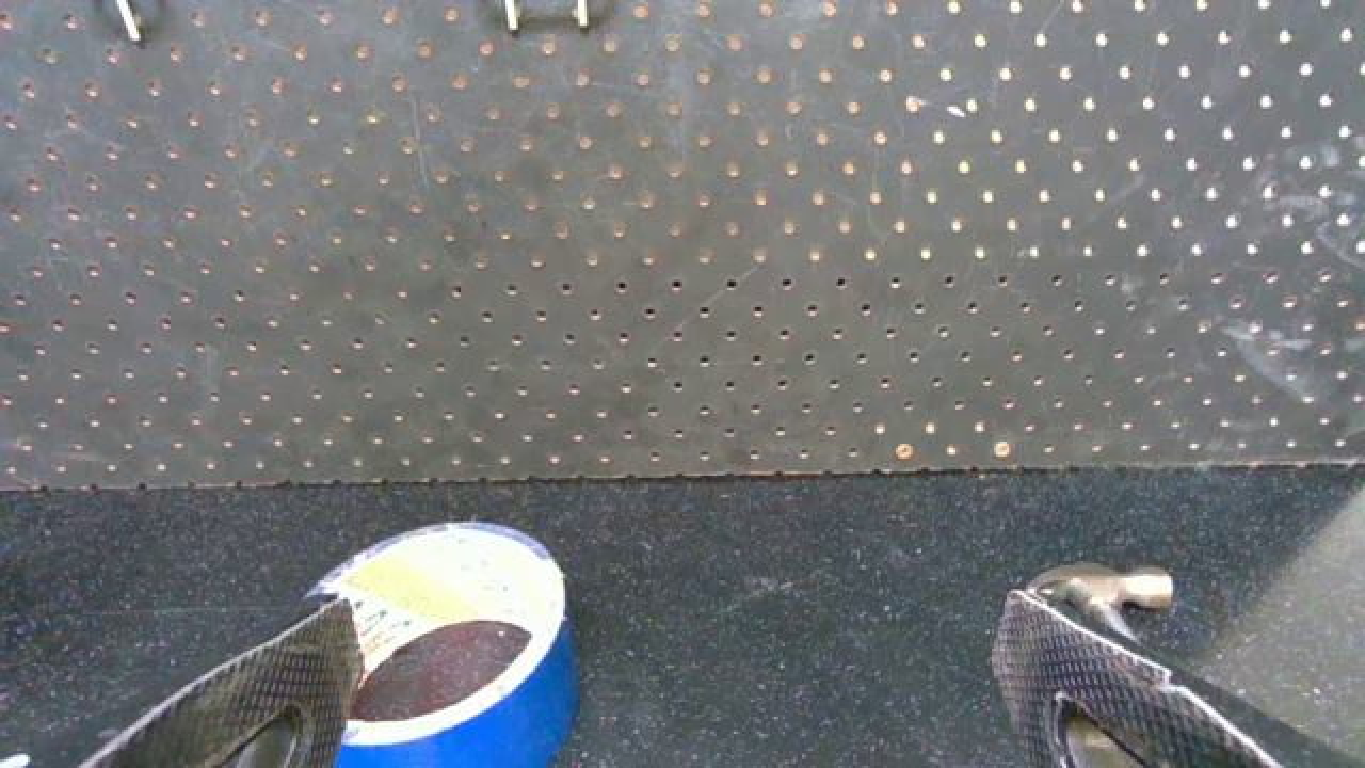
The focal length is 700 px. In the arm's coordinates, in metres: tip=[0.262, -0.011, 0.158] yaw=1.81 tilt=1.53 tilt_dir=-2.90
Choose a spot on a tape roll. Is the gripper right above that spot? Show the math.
Tape roll: pixel (495, 715)
Spot straight below the gripper: below the image
Error right in the image ≈ -0.058 m
Error up in the image ≈ 0.057 m
Image right, in the arm's axes = (cos(yaw), sin(yaw)) = (cos(1.81), sin(1.81)) = (-0.237, 0.972)
Image up, in the arm's axes = (-sin(yaw), cos(yaw)) = (-0.972, -0.237)
Move = error right × image right + error up × image up = -0.058 × (-0.237, 0.972) + 0.057 × (-0.972, -0.237) = (-0.042, -0.070) m
Goal = tip + move = (0.262, -0.011) + (-0.042, -0.070) = (0.220, -0.081) m
Length of the move = √((-0.042)² + (-0.070)²) = 0.082 m
Lined up (within 0.02 m)? 0.082 ≥ 0.02, so no
